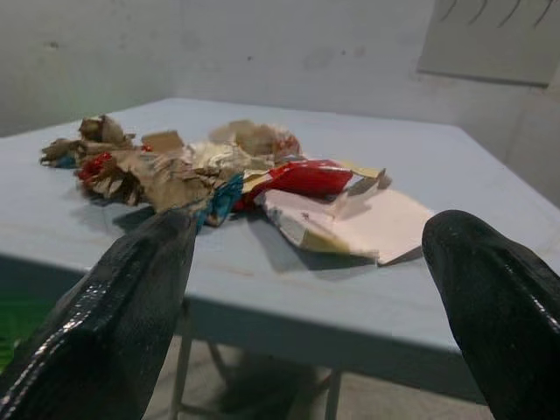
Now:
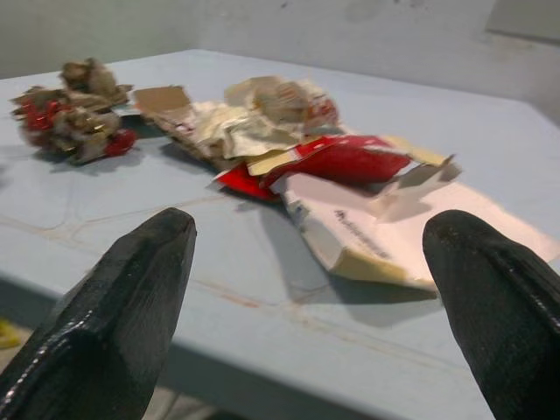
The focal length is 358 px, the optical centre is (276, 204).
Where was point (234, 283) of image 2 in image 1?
[235, 263]
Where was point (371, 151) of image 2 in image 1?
[324, 170]
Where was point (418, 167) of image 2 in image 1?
[361, 180]
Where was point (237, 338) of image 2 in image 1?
[242, 292]
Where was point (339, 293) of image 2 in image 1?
[307, 264]
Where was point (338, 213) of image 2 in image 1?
[304, 214]
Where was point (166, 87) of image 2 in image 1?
[164, 133]
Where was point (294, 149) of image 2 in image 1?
[268, 173]
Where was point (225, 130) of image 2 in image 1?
[215, 163]
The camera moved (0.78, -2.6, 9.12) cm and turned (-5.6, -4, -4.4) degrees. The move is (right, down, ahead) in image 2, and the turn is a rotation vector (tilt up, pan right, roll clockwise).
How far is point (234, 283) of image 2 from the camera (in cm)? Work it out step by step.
Match in image 1: (235, 263)
Lens distortion: small
Corrected for the turn = (235, 263) rotated by (5.6, 4, 4.4) degrees = (257, 225)
Shift in y = 225 - 283 = -58 px
Pixels from centre = 225 - 204 = 21 px
Depth = (focal length * move down - pixels from centre * move ahead) / shift = (358 * (-2.6) - 21 * 9.12) / (-58) = (-930.8 - 191.52) / (-58) = -1122.32 / (-58) = 19.4 cm
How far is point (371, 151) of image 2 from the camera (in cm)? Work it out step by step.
Match in image 1: (324, 170)
Lens distortion: small
Corrected for the turn = (324, 170) rotated by (5.6, 4, 4.4) degrees = (354, 139)
Shift in x = 354 - 371 = -17 px
Pixels from centre = 354 - 276 = 78 px
Depth = (focal length * move right - pixels from centre * move ahead) / shift = (358 * 0.78 - 78 * 9.12) / (-17) = (279.24 - 711.36) / (-17) = -432.12 / (-17) = 25.4 cm
